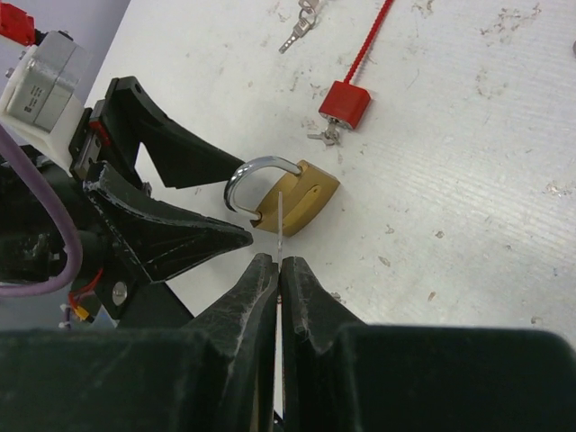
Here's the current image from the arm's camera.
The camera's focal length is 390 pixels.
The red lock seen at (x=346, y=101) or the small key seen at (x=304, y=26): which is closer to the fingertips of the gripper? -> red lock
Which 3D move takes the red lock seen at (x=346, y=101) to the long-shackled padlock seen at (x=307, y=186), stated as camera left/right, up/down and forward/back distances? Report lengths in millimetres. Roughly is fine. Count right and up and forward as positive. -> [-33, -72, -15]
